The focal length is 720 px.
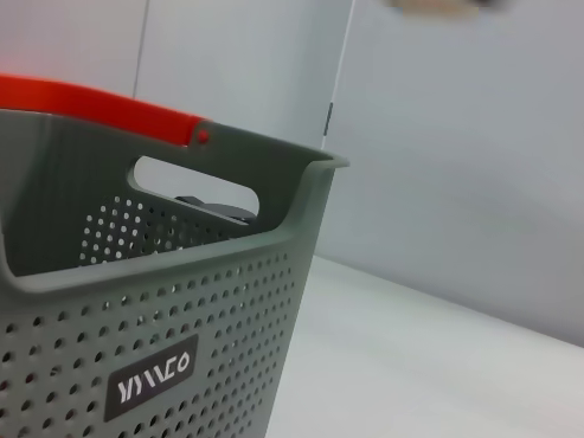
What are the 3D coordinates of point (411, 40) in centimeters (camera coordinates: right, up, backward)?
(14.9, 22.2, -90.5)

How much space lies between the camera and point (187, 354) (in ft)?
1.06

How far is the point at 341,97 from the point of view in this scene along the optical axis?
947 millimetres

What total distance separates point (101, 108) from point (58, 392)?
0.31m

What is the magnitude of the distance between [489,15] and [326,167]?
56.5 cm

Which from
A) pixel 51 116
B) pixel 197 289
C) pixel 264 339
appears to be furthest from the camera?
pixel 51 116

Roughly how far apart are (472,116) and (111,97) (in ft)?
1.64

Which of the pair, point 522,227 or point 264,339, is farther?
point 522,227

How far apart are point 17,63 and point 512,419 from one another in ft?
1.53

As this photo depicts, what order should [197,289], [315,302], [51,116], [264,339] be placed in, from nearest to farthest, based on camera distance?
[197,289] < [264,339] < [51,116] < [315,302]

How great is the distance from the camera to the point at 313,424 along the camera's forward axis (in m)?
0.51

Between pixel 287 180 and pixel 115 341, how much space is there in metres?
0.21

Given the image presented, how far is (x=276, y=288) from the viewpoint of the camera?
394 mm

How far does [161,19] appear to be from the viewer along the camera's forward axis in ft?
2.08

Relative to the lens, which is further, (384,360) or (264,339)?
(384,360)

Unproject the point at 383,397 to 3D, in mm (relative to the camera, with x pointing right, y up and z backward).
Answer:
(72, -141, -574)

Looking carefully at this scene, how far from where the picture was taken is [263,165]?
47.7cm

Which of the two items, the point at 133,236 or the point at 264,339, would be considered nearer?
the point at 264,339

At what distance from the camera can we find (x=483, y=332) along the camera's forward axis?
79.8 cm

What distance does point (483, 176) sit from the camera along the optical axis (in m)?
0.89

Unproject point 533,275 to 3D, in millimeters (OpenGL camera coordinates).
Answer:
(289, -67, -873)

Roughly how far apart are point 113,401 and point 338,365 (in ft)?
1.16

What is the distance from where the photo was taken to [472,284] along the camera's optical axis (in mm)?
902
